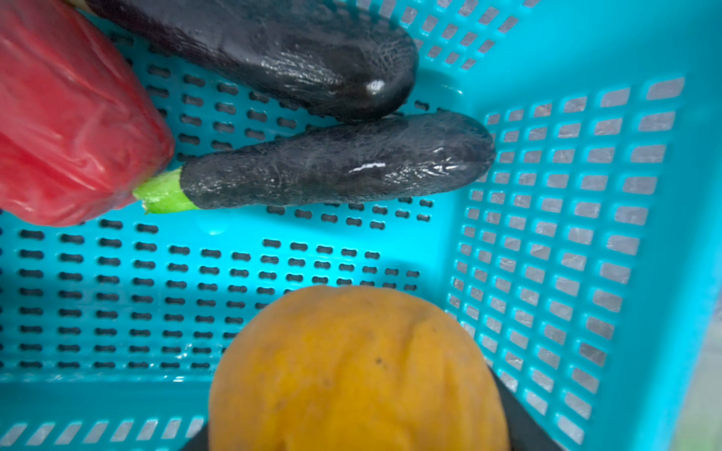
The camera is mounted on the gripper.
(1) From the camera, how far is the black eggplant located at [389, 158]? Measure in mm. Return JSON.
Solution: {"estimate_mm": 118}
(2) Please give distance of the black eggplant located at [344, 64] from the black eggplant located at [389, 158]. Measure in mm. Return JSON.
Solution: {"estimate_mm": 41}
